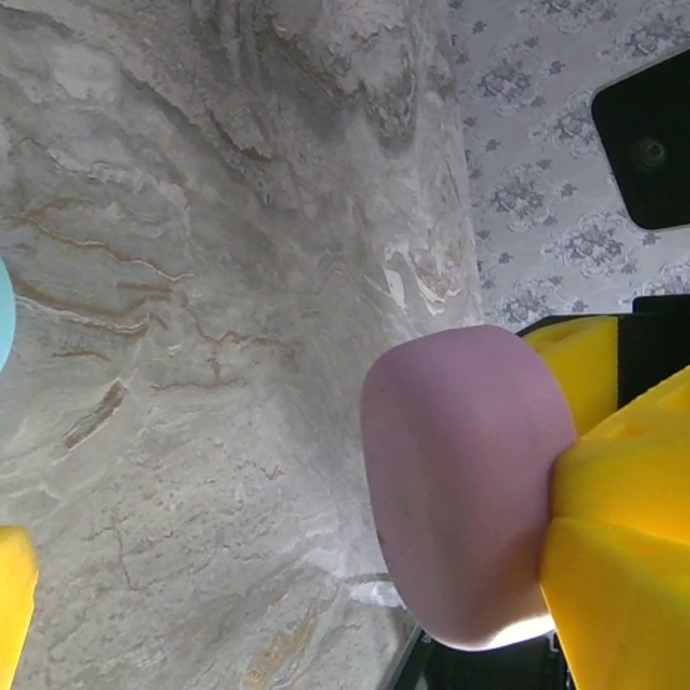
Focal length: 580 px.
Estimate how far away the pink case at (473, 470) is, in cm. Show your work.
Real size ~ 5.5 cm
Edges: (451, 331), (501, 645)
Size in pixels = sqrt((501 - 451)**2 + (645 - 331)**2) = 318 px
Depth = focal length * real size / size in pixels = 580 * 5.5 / 318 = 10.0 cm
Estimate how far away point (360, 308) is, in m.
0.306
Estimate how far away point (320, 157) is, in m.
0.277
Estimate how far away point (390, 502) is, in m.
0.111
